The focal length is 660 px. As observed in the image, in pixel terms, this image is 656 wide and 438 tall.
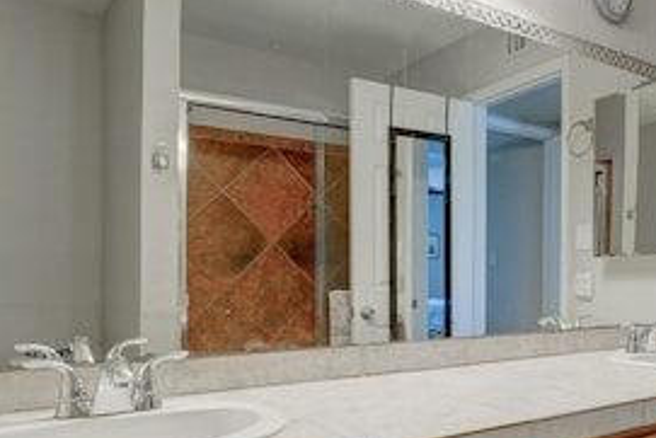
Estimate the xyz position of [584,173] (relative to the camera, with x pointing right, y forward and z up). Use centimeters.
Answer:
(84, 206, 16)

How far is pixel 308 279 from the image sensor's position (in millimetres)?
1571

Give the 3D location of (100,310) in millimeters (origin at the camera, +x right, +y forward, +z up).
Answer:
(-408, 1399, -184)

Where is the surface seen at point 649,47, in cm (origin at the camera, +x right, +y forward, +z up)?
(115, 224, 62)

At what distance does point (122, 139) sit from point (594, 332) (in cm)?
147

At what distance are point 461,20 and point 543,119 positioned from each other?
40 centimetres

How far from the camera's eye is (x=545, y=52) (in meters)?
1.98

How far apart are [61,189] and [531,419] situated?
939 mm

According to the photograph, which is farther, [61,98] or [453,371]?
[453,371]

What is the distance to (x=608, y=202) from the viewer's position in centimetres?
209

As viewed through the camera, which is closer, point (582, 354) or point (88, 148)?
point (88, 148)

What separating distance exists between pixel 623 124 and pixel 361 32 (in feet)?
3.34

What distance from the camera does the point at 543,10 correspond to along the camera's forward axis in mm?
1984

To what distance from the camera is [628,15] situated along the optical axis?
2.18 m

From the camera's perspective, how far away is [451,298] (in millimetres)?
1768

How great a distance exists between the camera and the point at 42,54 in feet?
4.54

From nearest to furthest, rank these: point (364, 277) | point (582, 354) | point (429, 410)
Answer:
point (429, 410), point (364, 277), point (582, 354)

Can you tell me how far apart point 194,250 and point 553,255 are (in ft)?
3.58

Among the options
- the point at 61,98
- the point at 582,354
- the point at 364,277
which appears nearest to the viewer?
the point at 61,98

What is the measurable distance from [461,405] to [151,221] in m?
0.71

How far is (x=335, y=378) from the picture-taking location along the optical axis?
5.17 feet

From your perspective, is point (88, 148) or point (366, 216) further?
point (366, 216)

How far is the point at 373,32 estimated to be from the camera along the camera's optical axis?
1.71 m
